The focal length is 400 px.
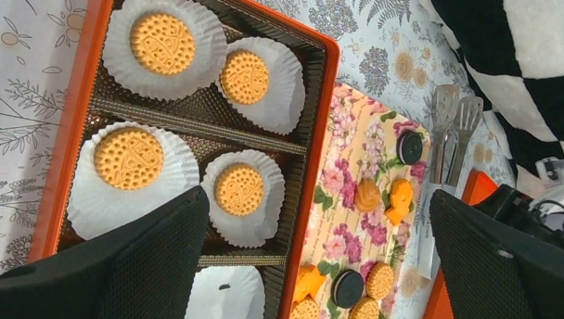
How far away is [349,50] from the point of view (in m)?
0.46

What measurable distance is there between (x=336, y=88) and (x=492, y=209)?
241 millimetres

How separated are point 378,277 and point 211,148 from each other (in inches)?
11.39

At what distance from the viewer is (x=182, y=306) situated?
129 mm

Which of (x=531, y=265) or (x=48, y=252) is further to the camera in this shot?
(x=48, y=252)

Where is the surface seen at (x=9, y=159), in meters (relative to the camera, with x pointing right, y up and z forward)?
(-0.180, 0.000, 0.286)

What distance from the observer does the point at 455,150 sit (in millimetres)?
608

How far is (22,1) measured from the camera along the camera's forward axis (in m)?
0.28

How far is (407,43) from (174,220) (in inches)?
19.10

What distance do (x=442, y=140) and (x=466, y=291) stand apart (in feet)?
1.72

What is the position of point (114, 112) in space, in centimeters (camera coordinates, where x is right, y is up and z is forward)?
(-11.1, 3.2, 27.9)

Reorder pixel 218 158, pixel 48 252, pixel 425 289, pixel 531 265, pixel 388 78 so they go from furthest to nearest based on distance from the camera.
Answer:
1. pixel 425 289
2. pixel 388 78
3. pixel 218 158
4. pixel 48 252
5. pixel 531 265

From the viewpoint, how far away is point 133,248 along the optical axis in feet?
0.31

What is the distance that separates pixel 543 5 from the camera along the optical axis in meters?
0.41

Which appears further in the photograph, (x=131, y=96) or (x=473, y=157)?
(x=473, y=157)

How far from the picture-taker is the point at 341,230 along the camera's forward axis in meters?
0.48

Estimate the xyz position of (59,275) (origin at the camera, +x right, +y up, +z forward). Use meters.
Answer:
(-0.039, -0.020, 0.075)

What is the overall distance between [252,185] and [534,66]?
37.6 cm

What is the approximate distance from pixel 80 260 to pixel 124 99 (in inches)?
10.05

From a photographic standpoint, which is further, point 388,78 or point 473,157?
point 473,157

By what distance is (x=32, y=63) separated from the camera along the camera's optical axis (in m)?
0.29

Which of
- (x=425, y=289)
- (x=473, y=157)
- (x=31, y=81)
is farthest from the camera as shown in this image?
(x=473, y=157)

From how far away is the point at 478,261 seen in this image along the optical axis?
0.10m
